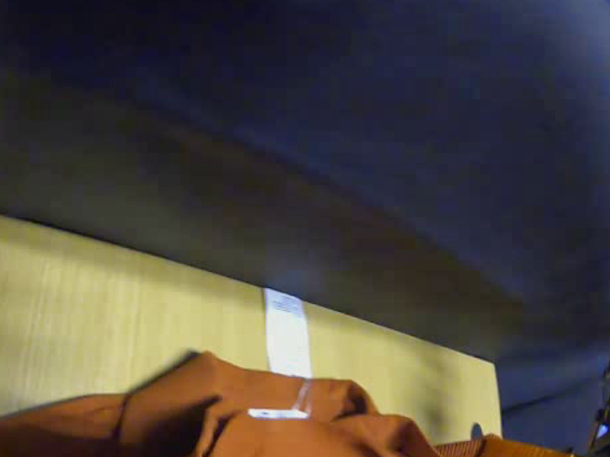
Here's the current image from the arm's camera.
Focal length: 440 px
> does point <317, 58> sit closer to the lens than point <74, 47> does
no
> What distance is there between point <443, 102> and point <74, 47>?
6.4 in
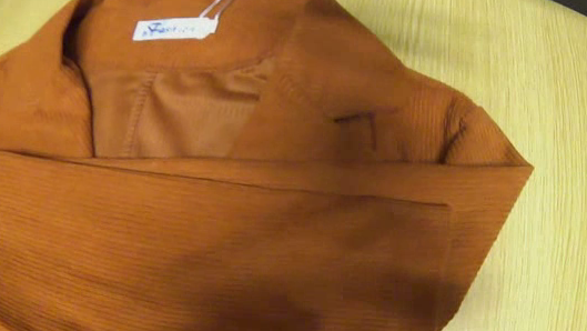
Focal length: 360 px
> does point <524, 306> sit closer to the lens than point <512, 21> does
yes
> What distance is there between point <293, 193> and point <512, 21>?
8.2 in
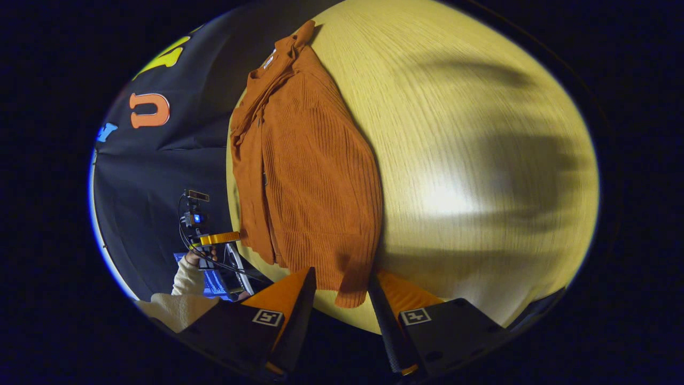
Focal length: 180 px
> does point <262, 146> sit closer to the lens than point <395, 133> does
no
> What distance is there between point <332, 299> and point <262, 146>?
11.6 in
